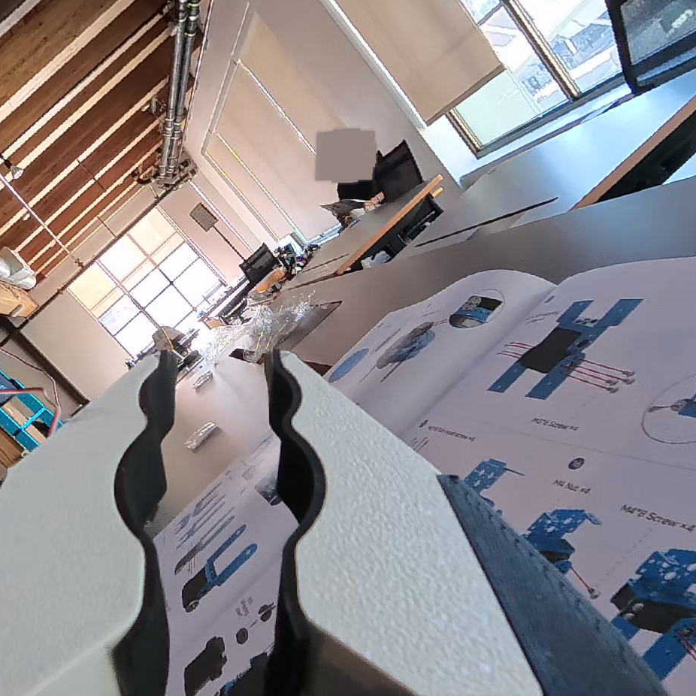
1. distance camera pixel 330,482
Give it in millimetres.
92 mm.
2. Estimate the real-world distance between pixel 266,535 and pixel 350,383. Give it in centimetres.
14.7 cm.
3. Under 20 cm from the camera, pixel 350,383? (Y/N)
N.
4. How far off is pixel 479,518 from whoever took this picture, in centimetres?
9.0 cm.
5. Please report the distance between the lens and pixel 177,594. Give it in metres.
0.307 m.
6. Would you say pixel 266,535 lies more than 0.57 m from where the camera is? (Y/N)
N.
